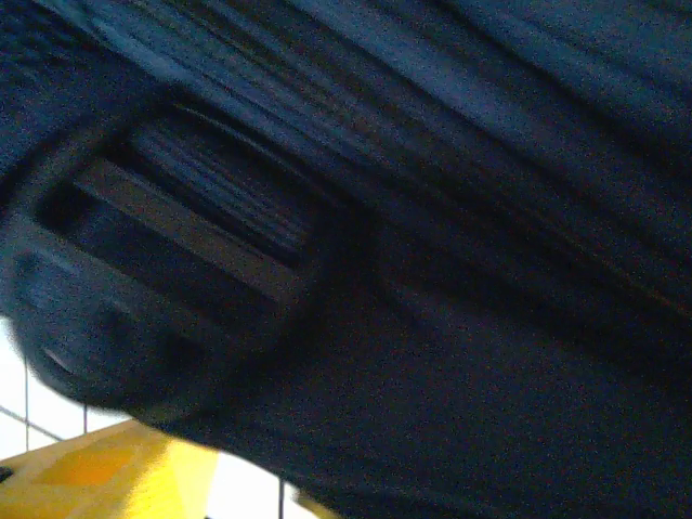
From the surface at x=112, y=461, how far is the surface at x=123, y=437, in cm? Number only.
0.4
Need depth of the surface at x=112, y=461 from the camera. Answer in cm. Number only.
7.1
Quick one: depth of the surface at x=226, y=469, in cm? Number only.
25.2
Find the distance between the surface at x=635, y=347 and the surface at x=226, y=469. Answer in cm. Number only.
23.9
How far back from the lens is the surface at x=635, y=347, in cm? Number only.
8.1
From the camera, how far is the surface at x=174, y=480, in cm? Number only.
7.0
